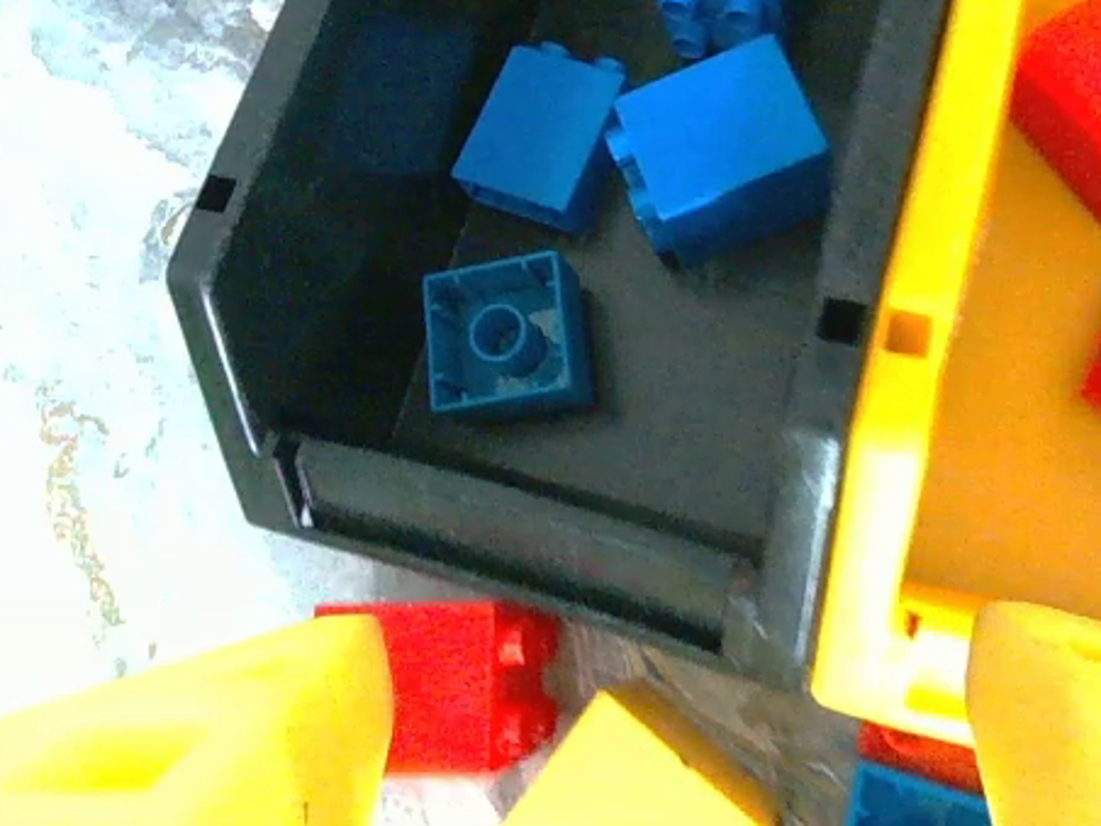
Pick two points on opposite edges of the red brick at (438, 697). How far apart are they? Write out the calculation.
Real size ≈ 3.1 cm
Edges: (438, 603), (438, 776)
Apparent size = 776 - 603 = 173 px
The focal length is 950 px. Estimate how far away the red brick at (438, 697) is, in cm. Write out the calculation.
Depth = focal length × real size / apparent size = 950 × 3.1 / 173 = 17.0 cm
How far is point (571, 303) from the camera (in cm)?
21.5
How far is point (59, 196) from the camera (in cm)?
27.5
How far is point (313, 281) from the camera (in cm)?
19.1
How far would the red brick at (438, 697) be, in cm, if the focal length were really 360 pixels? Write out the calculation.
Depth = focal length × real size / apparent size = 360 × 3.1 / 173 = 6.5 cm
